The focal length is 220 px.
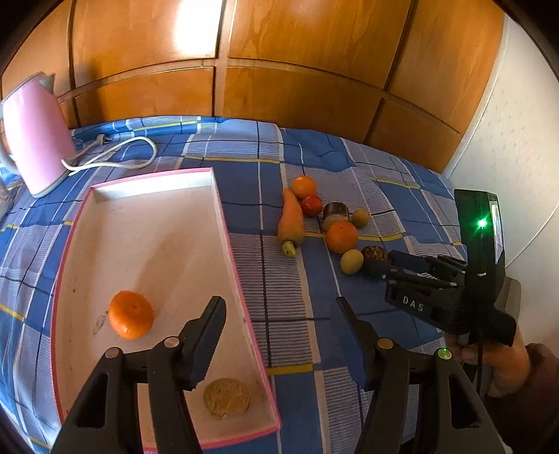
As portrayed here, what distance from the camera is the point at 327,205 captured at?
0.272m

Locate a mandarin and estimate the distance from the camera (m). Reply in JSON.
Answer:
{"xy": [130, 314], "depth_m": 0.132}

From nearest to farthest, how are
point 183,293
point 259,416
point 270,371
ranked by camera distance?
1. point 259,416
2. point 270,371
3. point 183,293

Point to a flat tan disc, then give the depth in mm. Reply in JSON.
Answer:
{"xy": [227, 403], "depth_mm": 114}

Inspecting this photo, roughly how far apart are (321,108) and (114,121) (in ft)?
1.610

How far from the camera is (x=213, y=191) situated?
0.835ft

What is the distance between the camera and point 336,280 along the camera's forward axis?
0.751 feet

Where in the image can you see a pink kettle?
(35, 140)

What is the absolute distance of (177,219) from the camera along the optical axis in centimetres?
23.6

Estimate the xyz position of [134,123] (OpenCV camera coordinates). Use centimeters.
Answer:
(-32.2, -27.1, 34.7)

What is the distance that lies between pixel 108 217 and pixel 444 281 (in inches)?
14.90

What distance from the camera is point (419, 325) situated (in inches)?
7.96

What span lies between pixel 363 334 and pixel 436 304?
0.086 metres

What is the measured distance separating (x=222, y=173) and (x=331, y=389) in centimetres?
31.4

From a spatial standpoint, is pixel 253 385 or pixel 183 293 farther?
pixel 183 293

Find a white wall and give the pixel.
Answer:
(516,156)

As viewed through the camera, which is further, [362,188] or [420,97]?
[420,97]

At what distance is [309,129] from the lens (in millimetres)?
459

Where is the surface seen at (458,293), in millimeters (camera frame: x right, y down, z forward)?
(140, 39, 119)

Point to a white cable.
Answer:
[110,165]

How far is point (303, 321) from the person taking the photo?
0.629 feet

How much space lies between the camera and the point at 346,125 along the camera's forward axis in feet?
1.500
